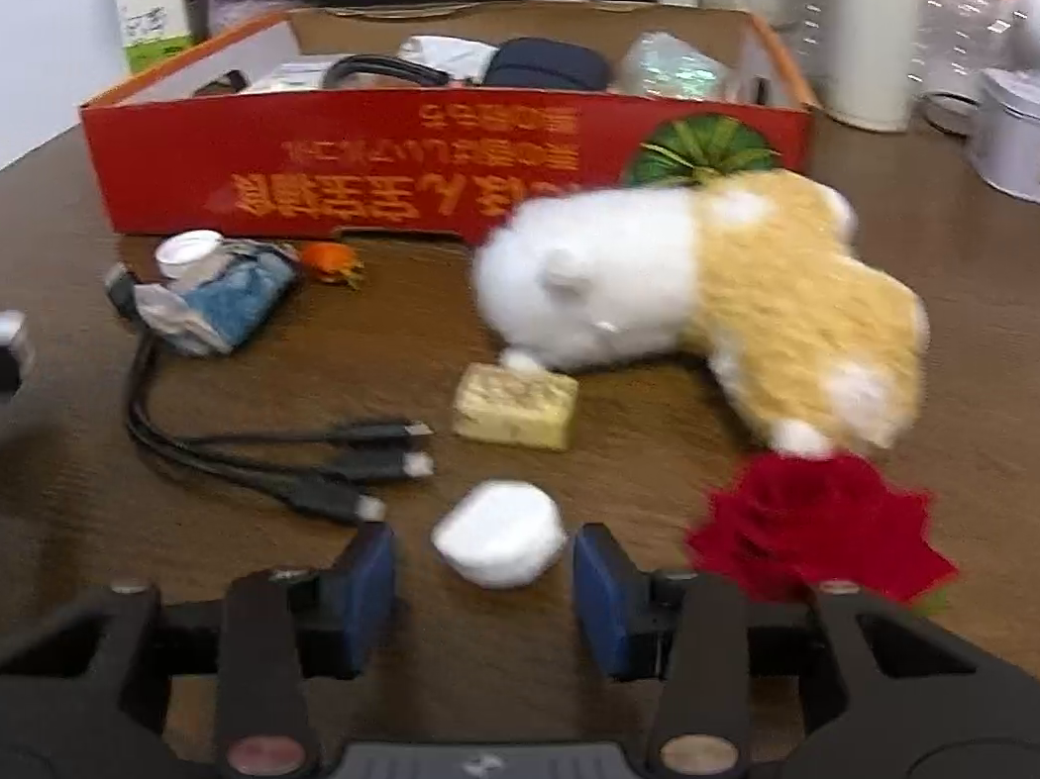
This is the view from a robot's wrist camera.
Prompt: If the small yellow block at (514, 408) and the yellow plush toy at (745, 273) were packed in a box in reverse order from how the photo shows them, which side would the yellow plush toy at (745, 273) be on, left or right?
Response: left

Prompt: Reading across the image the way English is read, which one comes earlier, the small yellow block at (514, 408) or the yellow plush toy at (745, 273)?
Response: the small yellow block

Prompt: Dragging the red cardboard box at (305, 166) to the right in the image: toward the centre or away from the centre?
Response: toward the centre

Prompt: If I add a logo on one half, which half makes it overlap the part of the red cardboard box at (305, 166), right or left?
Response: left

